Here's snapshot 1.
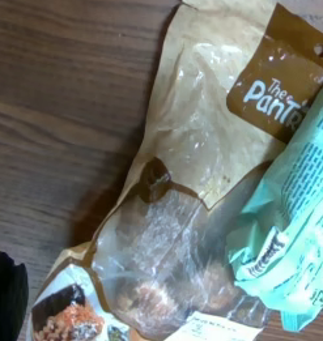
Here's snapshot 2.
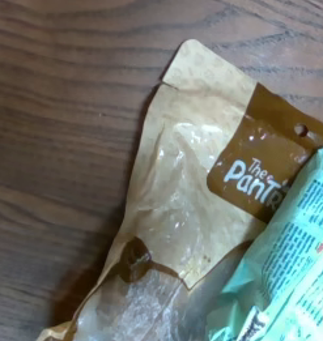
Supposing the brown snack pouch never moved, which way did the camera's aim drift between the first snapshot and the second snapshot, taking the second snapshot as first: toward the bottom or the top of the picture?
the bottom
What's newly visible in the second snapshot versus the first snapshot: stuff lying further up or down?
up
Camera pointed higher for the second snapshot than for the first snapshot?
yes
